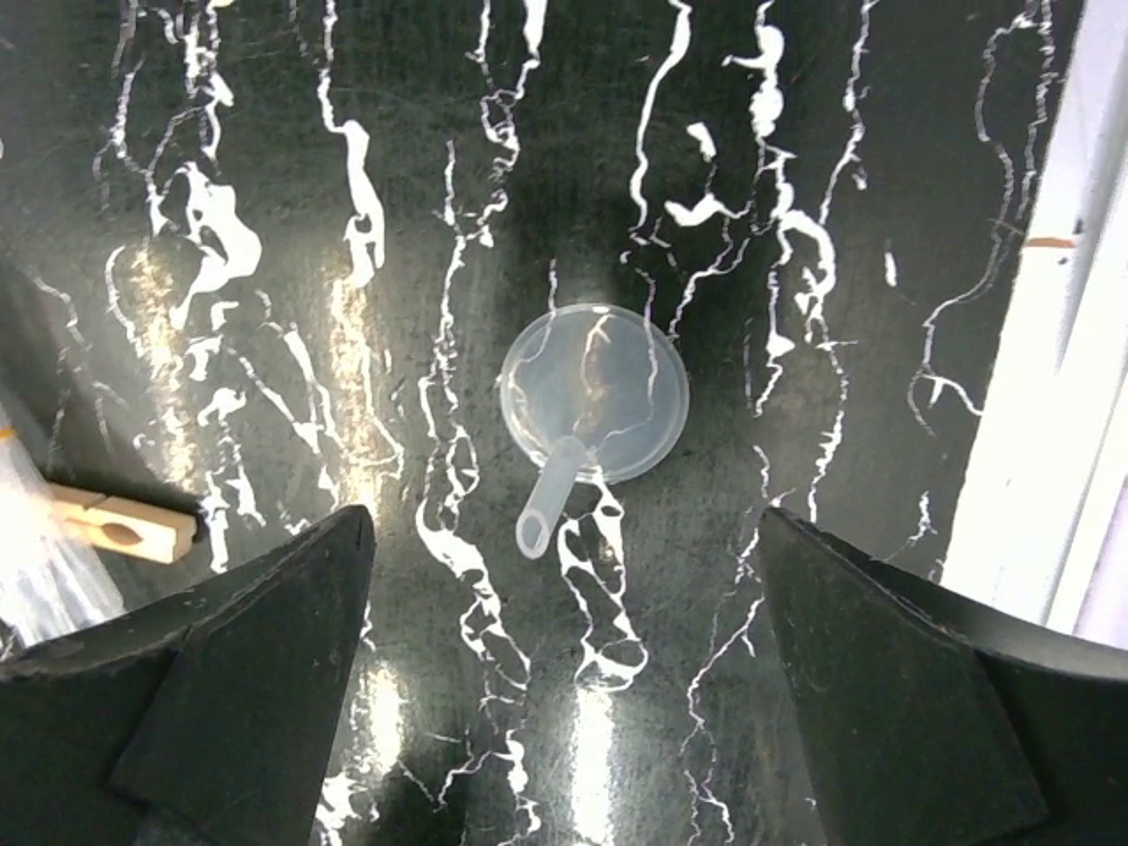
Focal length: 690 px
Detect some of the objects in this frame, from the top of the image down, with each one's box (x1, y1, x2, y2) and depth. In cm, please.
clear plastic bag: [0, 405, 123, 647], 25.6 cm
wooden clothespin: [48, 483, 197, 564], 26.8 cm

